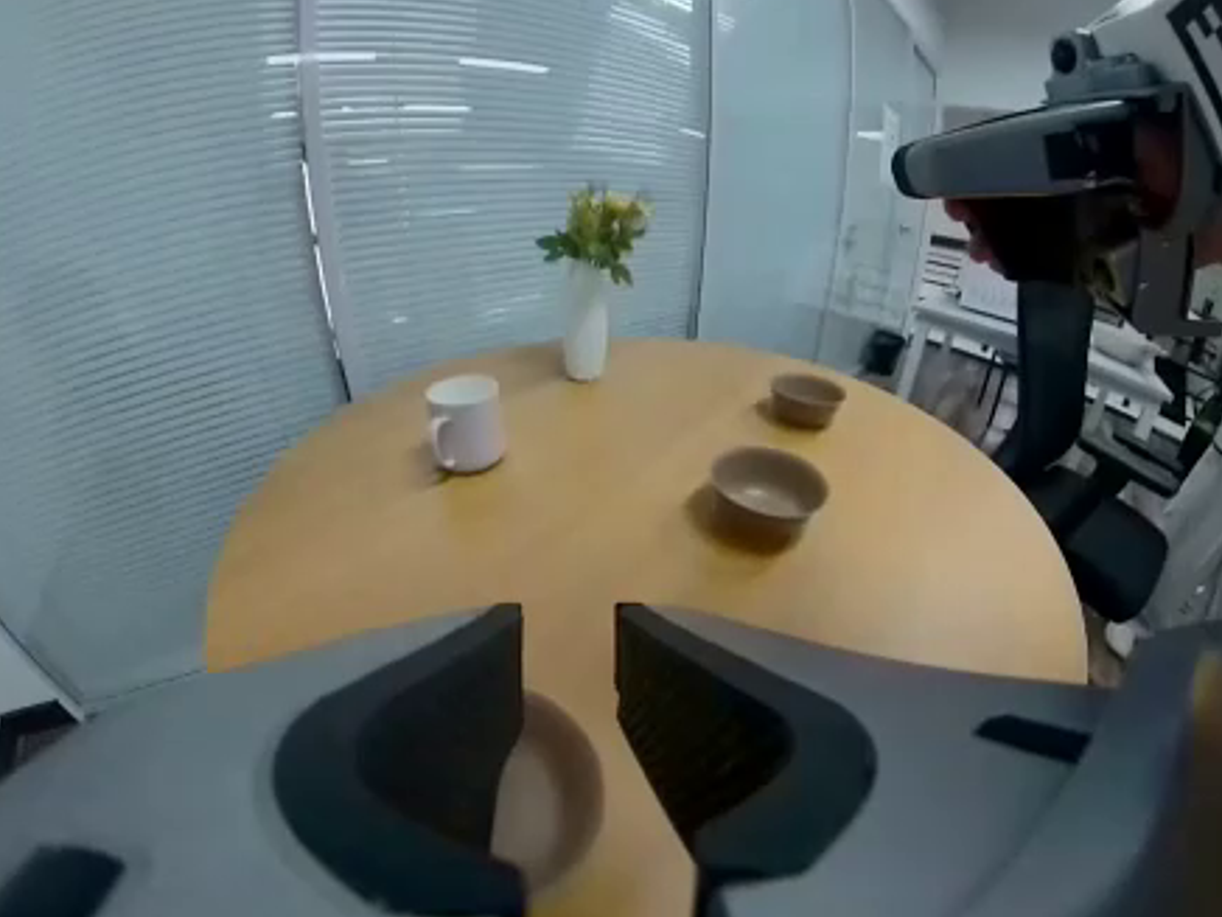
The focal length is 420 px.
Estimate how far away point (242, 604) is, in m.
0.298
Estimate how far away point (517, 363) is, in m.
0.827
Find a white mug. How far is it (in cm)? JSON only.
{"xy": [466, 424], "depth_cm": 44.5}
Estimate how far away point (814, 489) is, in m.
0.376
